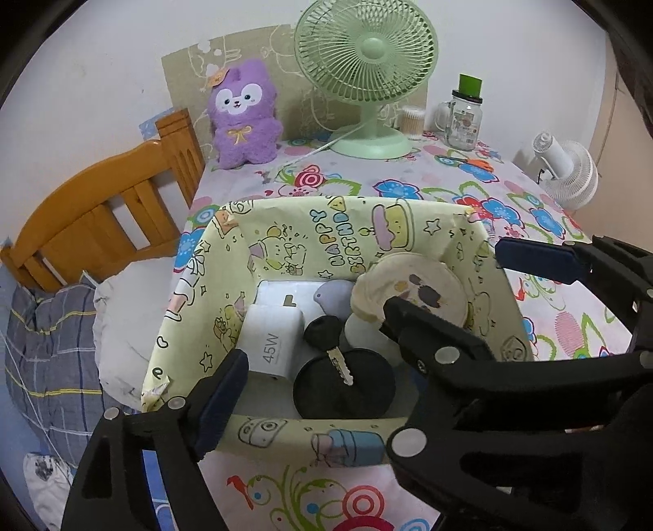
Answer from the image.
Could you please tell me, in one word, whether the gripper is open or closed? Open
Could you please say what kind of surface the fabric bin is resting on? It is resting on a table covered with a white cloth with a colourful floral print.
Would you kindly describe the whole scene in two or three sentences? A yellow patterned fabric bin holding a white box, a round black item and other small things sits on a table with a colourful floral cover. Behind it are a green fan, a purple plush toy and a glass jar with a green lid, with a small white fan to the right. A wooden headboard and bedding are on the left, and black gripper parts are in the foreground.
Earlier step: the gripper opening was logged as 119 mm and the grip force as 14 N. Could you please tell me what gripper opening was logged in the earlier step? 119 mm
At what distance from the camera does the surface at (360, 360) appear in centimetres? 16
